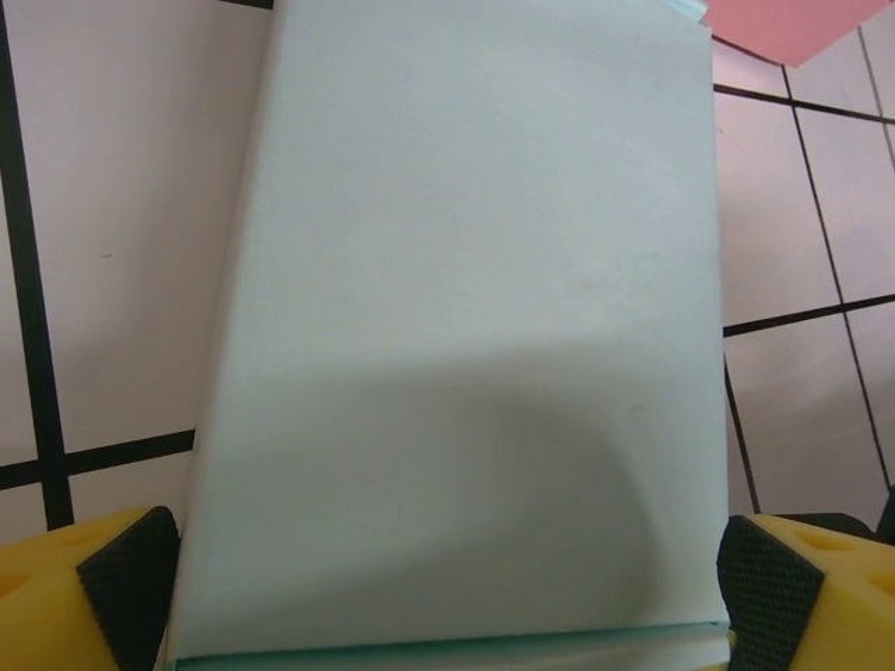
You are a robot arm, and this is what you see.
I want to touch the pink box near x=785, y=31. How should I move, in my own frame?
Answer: 0.140 m to the right, 0.086 m up, 0.194 m forward.
